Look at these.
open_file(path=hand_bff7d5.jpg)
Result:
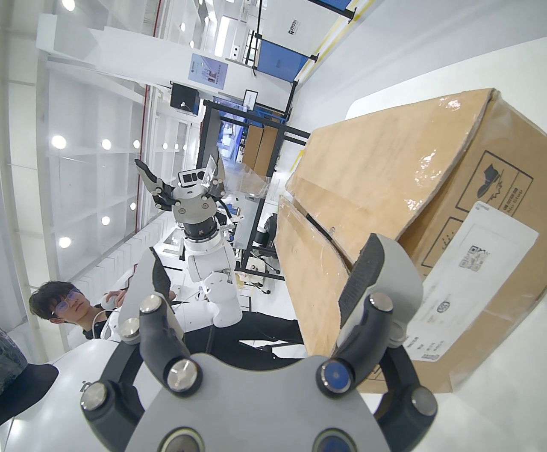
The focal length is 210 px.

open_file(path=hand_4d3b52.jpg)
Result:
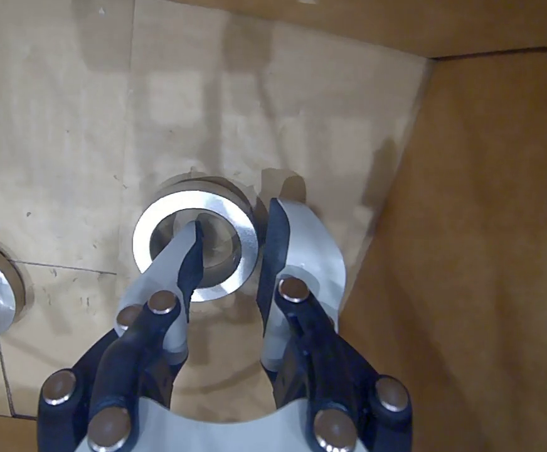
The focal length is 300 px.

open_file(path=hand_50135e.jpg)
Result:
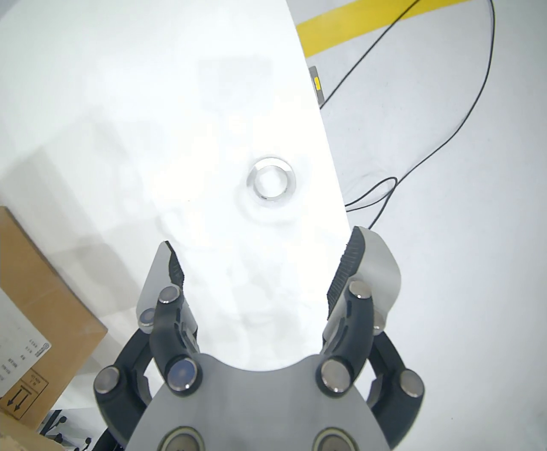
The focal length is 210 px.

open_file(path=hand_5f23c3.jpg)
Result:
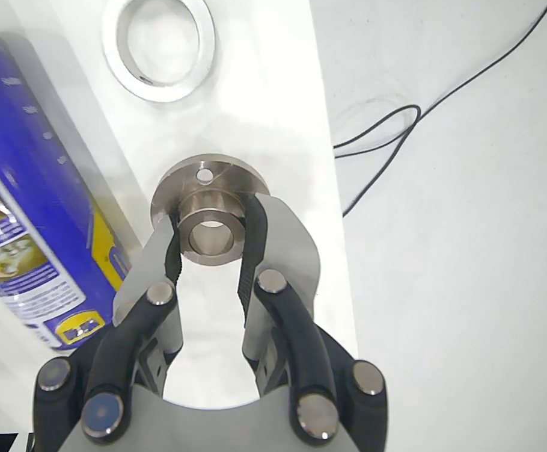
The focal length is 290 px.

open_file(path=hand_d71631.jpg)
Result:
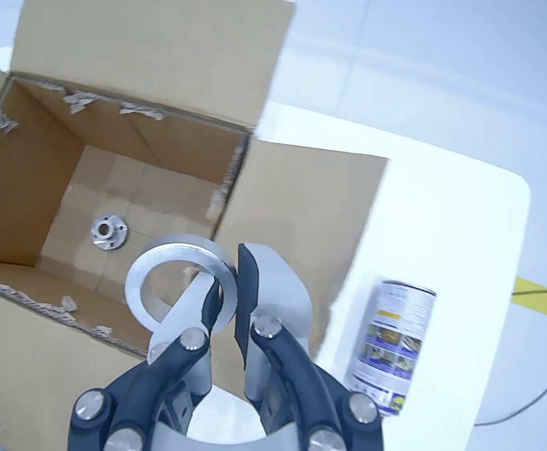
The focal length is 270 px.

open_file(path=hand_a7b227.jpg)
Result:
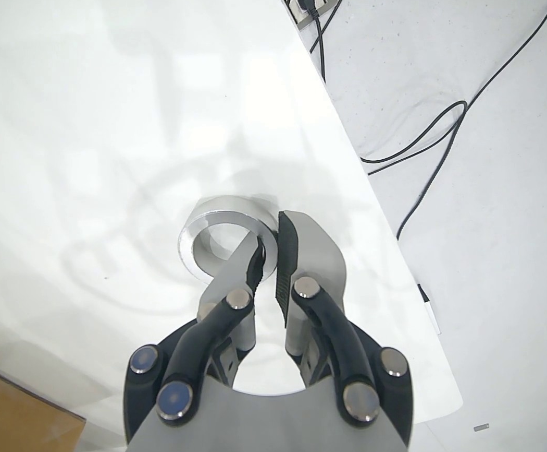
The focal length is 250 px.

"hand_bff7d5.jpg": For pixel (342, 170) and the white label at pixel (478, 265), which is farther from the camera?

pixel (342, 170)

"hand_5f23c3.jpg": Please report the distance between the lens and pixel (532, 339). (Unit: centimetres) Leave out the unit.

118.0

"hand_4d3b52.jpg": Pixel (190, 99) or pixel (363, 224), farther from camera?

pixel (363, 224)

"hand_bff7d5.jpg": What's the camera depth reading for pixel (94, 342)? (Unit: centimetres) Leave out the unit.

45.9

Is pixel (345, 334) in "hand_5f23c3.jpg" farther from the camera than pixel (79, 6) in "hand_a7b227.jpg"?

yes

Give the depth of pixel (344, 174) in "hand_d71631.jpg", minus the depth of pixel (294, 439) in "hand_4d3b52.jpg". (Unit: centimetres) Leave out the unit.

18.9

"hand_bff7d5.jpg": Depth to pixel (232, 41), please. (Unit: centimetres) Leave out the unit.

438.0

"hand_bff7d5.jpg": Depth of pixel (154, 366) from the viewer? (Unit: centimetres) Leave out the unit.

6.3

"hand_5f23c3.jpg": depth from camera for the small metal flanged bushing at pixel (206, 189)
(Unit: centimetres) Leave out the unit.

12.2

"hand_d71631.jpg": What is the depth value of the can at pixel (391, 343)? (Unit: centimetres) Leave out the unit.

34.0

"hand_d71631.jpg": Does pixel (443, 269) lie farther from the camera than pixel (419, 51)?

no

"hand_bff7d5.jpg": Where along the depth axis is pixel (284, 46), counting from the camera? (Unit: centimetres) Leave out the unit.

339.9

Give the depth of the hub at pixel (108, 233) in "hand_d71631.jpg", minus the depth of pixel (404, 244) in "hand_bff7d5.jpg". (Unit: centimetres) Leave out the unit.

25.7

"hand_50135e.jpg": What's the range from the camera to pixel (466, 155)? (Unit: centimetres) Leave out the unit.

73.2

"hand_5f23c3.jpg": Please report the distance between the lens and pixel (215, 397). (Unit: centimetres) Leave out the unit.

28.2

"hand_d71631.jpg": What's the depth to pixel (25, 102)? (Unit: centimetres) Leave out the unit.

31.2

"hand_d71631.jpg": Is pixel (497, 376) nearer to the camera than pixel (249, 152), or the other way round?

pixel (249, 152)

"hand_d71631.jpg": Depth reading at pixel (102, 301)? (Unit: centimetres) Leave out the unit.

35.1

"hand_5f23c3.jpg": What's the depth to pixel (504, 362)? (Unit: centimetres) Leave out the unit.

123.0

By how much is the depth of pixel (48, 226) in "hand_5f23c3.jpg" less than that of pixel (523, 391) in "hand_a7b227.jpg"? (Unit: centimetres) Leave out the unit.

107.1

